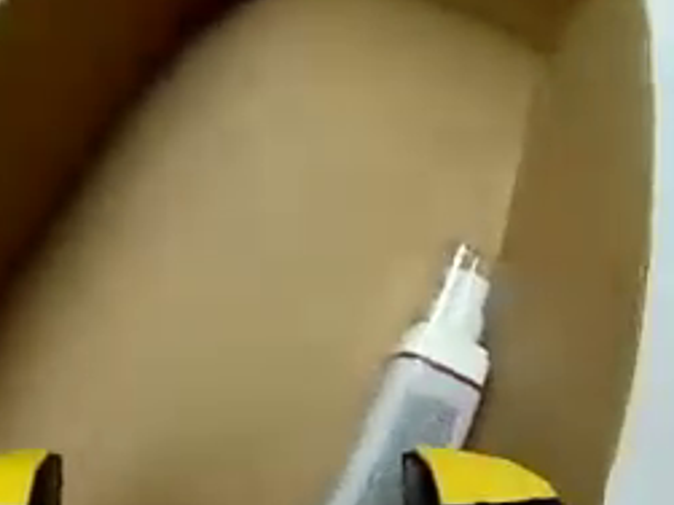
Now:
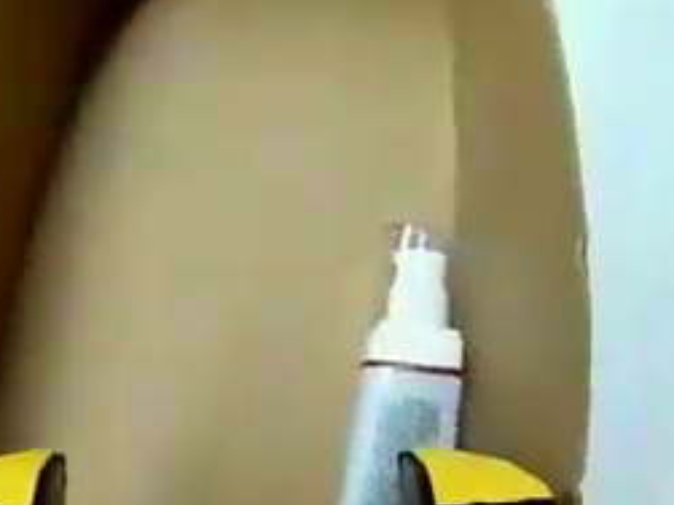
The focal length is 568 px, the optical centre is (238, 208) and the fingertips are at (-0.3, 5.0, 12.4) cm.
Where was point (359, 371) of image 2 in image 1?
[390, 361]
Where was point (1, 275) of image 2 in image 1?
[61, 182]
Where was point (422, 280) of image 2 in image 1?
[466, 298]
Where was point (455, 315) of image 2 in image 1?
[486, 335]
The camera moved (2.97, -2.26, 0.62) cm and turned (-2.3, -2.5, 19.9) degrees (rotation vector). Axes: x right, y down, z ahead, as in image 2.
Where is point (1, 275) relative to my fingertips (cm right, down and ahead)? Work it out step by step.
Same point in image 1: (61, 182)
Lens distortion: too large to triangulate
Depth by eye ~ 17.6 cm
Right of the camera ~ -7.9 cm
Down from the camera ~ 2.2 cm
From the fingertips = (right, down, depth) - fingertips = (-7.9, 2.2, 17.6) - (-0.3, 5.0, 12.4) = (-7.6, -2.8, 5.2) cm
Between the fingers? no
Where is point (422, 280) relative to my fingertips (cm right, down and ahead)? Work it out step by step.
Same point in image 1: (466, 298)
Lens distortion: too large to triangulate
Depth by eye ~ 15.2 cm
Right of the camera ~ 5.2 cm
Down from the camera ~ 2.0 cm
From the fingertips = (right, down, depth) - fingertips = (5.2, 2.0, 15.2) - (-0.3, 5.0, 12.4) = (5.5, -3.0, 2.8) cm
Between the fingers? no
